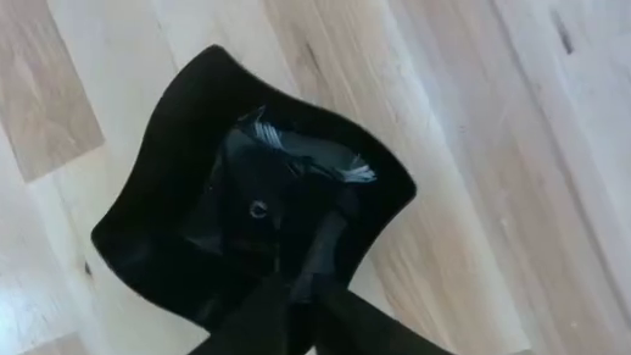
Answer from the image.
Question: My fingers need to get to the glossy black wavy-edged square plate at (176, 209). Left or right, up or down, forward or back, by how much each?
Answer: Left by 5 cm, up by 0 cm and forward by 7 cm

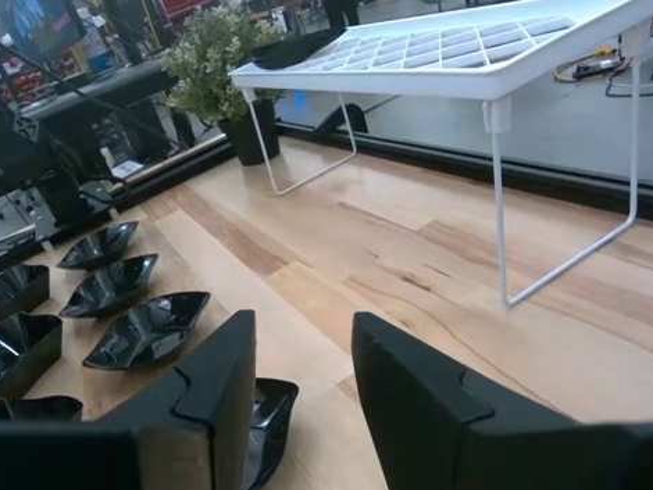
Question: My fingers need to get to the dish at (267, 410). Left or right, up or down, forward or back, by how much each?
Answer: Left by 1 cm, down by 12 cm and forward by 11 cm

